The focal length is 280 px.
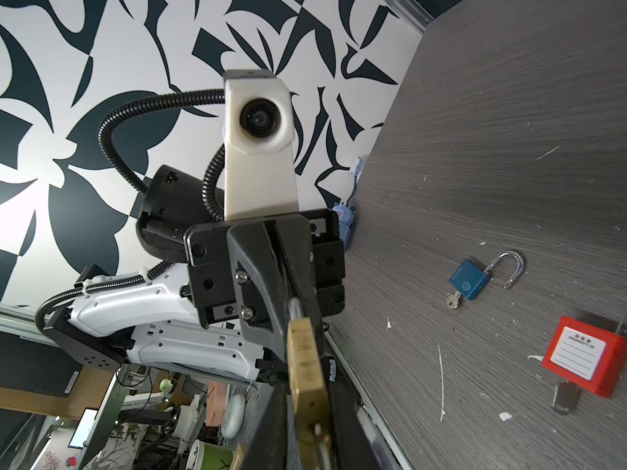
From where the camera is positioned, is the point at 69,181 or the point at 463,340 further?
the point at 69,181

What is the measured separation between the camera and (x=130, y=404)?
0.943m

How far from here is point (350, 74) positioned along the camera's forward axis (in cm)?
74.5

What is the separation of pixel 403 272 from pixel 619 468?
0.287 m

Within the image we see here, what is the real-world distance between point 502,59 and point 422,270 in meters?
0.335

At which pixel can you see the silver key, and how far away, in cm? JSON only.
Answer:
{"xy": [321, 456], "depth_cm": 7.2}

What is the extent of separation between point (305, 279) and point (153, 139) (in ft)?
2.156

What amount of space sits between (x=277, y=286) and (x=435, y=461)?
1.056ft

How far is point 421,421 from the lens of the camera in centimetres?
34.3

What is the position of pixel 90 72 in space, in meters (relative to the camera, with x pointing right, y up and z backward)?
(-0.457, 0.313, -0.575)

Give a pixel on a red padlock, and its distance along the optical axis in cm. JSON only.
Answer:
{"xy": [586, 358], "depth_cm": 22.3}

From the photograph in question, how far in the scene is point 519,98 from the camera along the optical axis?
39.3 centimetres

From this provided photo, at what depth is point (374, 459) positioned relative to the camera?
6.3 centimetres

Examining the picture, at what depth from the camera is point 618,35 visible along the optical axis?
31.4 centimetres

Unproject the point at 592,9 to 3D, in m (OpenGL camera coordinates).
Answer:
(0.336, 0.253, -0.350)

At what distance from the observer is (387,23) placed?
2.445 ft

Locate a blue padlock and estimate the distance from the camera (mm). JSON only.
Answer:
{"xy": [471, 281], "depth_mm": 339}

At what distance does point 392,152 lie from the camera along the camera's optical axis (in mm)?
635

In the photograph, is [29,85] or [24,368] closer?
[29,85]

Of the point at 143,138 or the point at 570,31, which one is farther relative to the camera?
the point at 143,138
